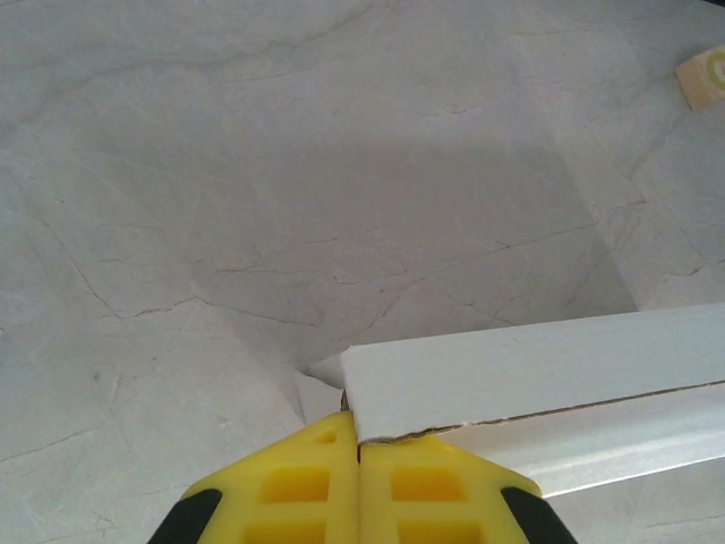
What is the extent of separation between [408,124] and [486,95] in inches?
2.03

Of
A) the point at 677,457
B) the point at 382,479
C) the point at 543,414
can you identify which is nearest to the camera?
the point at 382,479

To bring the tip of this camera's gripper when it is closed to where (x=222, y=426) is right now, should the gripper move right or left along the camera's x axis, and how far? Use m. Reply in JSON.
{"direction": "left", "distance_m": 0.064}

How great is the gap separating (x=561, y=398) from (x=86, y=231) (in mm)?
208

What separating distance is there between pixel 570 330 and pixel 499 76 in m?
0.195

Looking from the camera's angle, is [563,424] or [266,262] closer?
[563,424]

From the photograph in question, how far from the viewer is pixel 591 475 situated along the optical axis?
4.11 inches

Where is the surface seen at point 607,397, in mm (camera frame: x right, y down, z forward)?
(54, 26, 94)

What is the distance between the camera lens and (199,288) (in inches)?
8.39

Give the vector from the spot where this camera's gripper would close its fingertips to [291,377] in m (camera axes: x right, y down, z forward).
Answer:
(-0.032, 0.016, 0.124)

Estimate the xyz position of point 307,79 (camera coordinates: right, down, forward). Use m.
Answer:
(-0.026, -0.102, 0.233)

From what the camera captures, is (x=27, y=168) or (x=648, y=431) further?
(x=27, y=168)

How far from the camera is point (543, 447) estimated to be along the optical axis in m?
0.093

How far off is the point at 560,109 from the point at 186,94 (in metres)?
0.210

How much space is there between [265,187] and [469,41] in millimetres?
146

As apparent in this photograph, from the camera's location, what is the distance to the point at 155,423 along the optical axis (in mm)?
203

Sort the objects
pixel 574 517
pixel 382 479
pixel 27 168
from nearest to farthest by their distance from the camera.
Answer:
pixel 382 479
pixel 27 168
pixel 574 517

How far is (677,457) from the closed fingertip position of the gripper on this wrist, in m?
0.082

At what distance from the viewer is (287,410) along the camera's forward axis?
215 mm

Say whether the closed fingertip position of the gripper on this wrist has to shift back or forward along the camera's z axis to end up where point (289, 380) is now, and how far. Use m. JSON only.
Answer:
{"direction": "forward", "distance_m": 0.124}

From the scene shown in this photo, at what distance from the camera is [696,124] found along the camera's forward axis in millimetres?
280

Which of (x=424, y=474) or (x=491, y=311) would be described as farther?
(x=491, y=311)

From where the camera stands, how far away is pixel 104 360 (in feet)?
0.662

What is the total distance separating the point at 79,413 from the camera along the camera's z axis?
0.649 feet

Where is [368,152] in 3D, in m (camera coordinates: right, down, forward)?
(0.007, -0.064, 0.236)

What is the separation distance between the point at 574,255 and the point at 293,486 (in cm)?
23.1

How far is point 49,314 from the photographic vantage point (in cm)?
19.9
